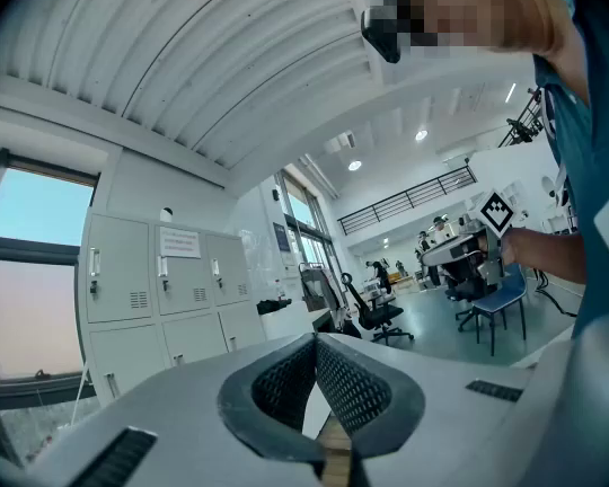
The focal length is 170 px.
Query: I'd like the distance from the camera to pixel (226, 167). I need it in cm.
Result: 180.7
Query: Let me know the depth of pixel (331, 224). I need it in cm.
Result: 619.5
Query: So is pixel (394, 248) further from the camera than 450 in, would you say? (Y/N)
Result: N
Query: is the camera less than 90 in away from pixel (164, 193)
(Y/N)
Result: Y
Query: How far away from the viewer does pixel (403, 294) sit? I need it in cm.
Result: 463.8
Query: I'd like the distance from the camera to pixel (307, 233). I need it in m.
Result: 4.459
